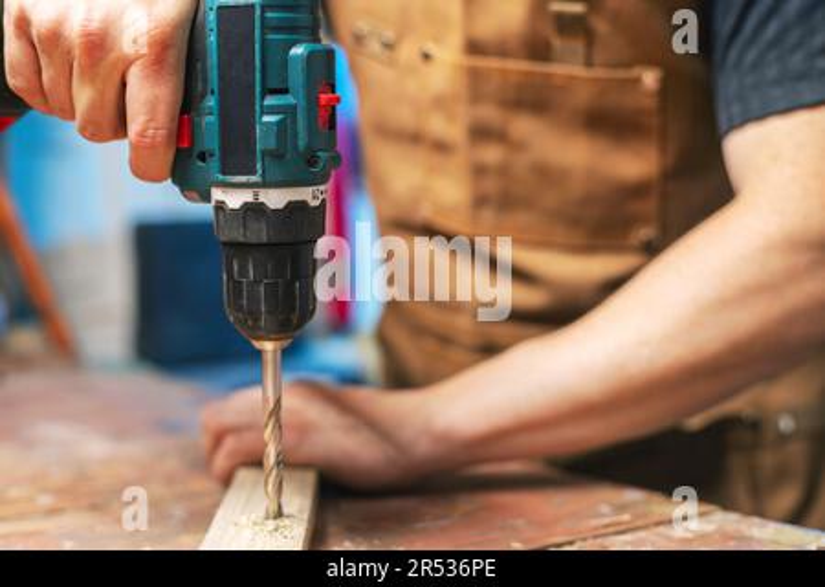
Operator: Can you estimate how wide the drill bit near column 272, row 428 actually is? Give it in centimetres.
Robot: Somewhere near 0.7 centimetres.
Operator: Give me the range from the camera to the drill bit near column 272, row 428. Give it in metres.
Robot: The camera is 0.873 metres from the drill bit near column 272, row 428.
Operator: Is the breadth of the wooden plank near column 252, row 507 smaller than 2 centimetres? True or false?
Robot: False.
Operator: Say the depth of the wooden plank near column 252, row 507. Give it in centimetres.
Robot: Close to 90.6 centimetres.
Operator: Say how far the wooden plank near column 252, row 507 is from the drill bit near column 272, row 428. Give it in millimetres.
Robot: Around 56 millimetres.
